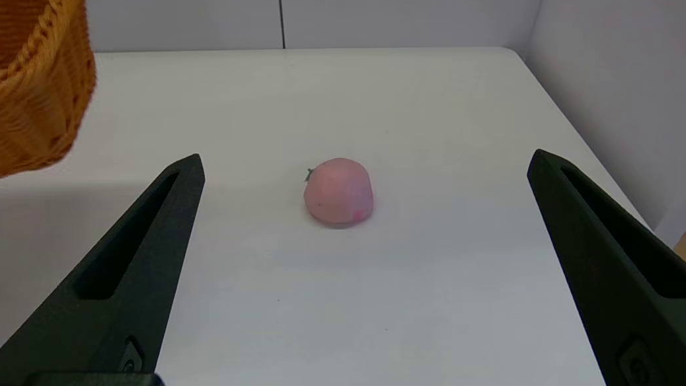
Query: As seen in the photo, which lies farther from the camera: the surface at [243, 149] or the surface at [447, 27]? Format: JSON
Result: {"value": "surface at [447, 27]"}
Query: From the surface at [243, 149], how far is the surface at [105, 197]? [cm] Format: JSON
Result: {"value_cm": 14.2}
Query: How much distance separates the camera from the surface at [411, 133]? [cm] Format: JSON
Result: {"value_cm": 47.5}
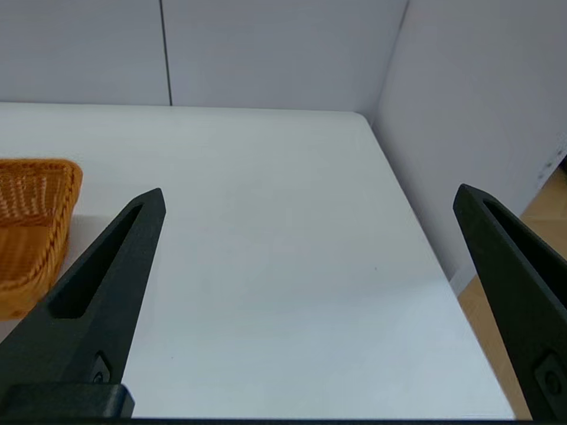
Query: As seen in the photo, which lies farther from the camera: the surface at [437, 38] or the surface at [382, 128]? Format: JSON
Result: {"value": "surface at [382, 128]"}
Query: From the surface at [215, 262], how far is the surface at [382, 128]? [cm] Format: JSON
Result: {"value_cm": 44.7}
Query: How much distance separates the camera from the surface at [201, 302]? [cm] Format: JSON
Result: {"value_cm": 39.5}
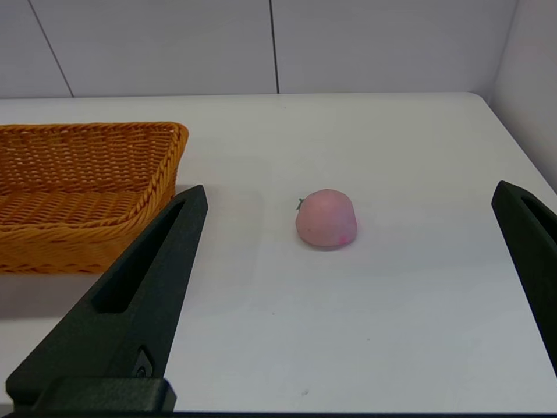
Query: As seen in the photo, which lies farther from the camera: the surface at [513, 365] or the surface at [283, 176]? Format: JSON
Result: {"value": "surface at [283, 176]"}
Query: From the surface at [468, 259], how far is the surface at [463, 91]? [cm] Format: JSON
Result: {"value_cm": 42.8}
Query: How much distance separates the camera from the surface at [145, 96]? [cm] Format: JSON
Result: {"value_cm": 71.8}
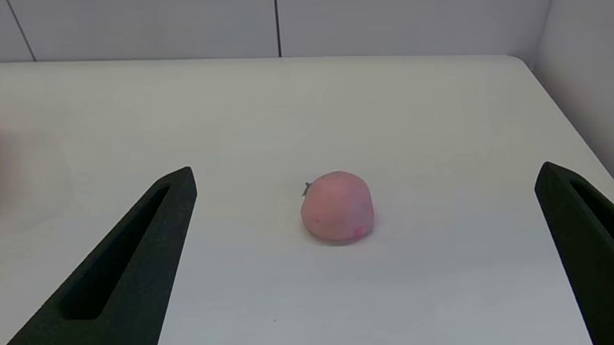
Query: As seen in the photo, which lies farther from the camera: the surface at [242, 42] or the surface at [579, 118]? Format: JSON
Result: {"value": "surface at [242, 42]"}
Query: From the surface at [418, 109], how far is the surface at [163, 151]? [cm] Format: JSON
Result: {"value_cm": 29.8}
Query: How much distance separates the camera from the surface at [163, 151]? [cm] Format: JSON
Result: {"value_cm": 48.7}
